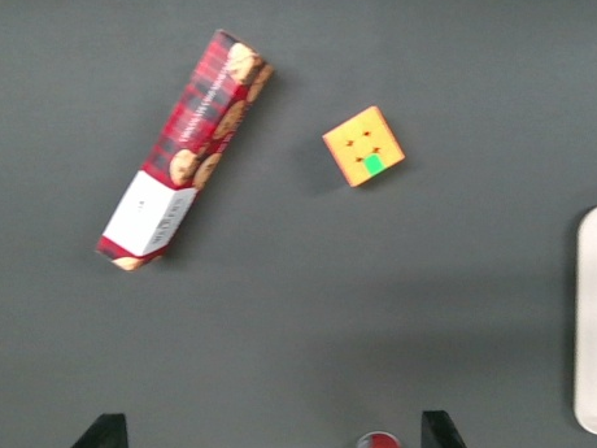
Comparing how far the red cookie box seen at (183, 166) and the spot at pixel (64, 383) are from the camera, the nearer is the red cookie box seen at (183, 166).
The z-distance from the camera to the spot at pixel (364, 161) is forty-eight centimetres.
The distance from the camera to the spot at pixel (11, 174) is fifty-six centimetres.
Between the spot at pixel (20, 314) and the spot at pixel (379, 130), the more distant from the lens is the spot at pixel (20, 314).
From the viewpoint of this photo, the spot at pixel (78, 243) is fifty-six centimetres away.
